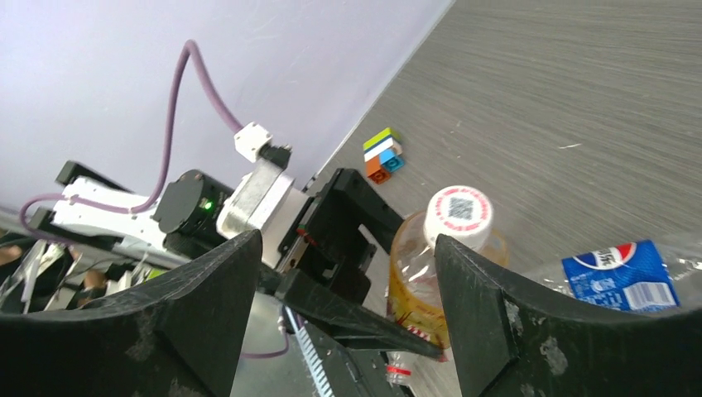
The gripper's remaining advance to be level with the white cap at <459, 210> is 2 centimeters.
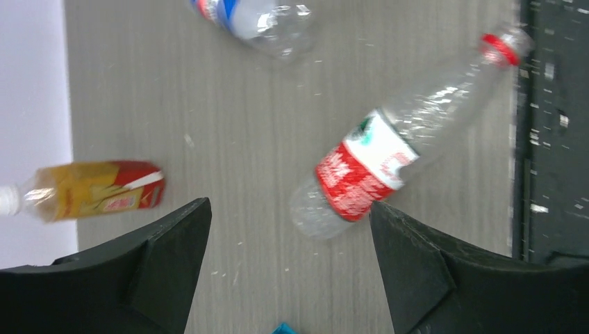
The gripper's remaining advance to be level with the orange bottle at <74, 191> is 12 centimeters.
